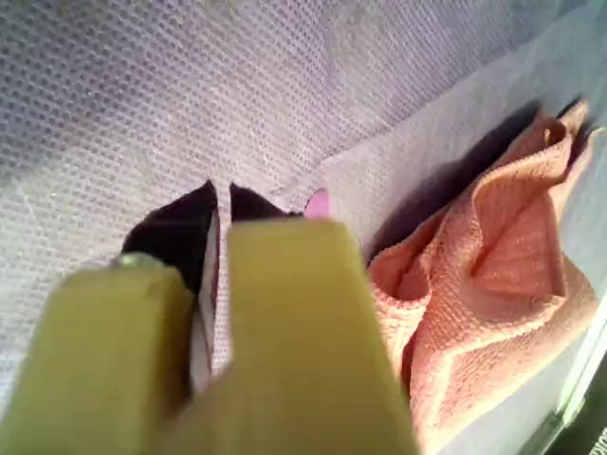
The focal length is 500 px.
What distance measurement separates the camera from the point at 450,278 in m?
0.158

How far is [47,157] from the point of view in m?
0.083

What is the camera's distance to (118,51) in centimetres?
8.2

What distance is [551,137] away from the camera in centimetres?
19.8

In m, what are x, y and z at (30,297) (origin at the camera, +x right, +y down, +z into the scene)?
(-0.048, 0.012, 0.093)

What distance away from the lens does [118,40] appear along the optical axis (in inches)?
3.21

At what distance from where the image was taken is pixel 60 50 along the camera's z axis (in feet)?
0.252

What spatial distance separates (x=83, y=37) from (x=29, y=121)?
16 mm

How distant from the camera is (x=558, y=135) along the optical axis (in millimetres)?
196

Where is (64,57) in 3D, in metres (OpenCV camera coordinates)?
(-0.035, -0.028, 0.078)

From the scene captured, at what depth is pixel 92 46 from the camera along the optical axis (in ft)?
0.261

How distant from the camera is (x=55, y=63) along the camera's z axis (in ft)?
0.254

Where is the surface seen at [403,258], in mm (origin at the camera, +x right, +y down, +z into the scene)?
(40, 8, 167)
